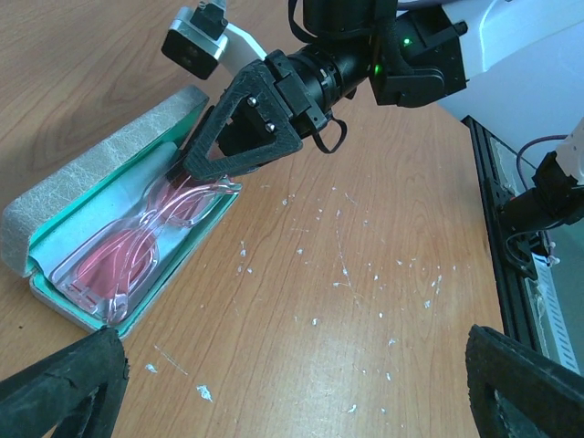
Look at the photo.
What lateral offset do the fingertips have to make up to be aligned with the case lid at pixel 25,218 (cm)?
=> Roughly 12.6 cm left.
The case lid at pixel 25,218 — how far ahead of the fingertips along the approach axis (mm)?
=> Roughly 78 mm ahead of the tips.
